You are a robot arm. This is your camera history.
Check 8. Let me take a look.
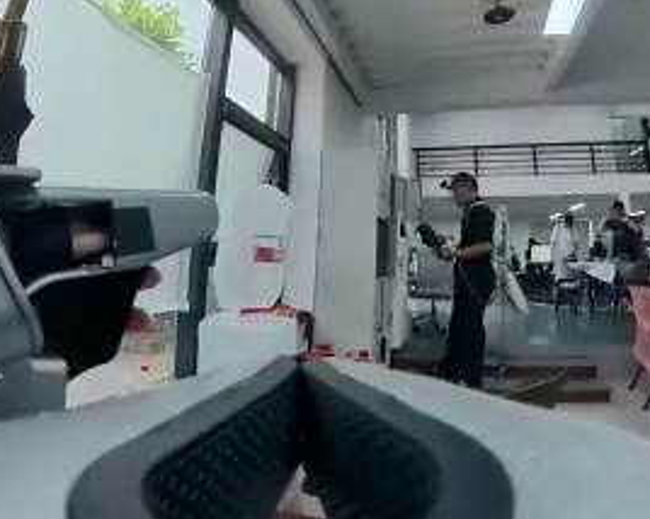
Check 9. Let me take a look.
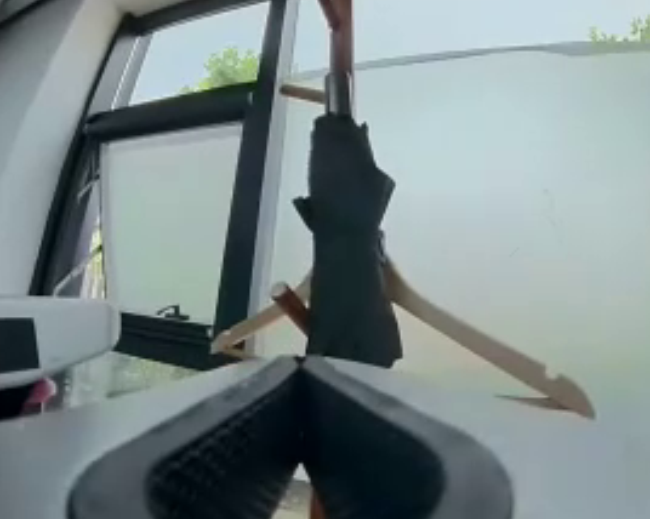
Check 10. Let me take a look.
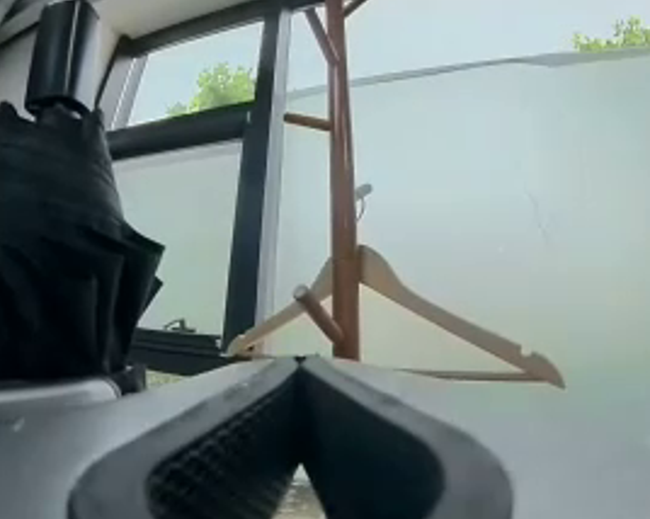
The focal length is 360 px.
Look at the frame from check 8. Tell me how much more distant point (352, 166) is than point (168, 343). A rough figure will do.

about 0.6 m

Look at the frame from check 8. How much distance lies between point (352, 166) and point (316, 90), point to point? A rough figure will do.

about 0.7 m

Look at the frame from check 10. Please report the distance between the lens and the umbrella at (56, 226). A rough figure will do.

about 0.1 m

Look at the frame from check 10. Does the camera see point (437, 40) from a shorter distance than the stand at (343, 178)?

no

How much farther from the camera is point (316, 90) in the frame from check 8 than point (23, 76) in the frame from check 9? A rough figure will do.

1.3 m

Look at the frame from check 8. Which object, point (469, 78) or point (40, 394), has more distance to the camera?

point (469, 78)

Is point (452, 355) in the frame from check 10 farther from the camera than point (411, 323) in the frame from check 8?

no

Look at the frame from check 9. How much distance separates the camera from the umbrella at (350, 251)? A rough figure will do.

about 0.3 m

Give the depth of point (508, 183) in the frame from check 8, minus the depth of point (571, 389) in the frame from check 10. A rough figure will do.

4.2 m

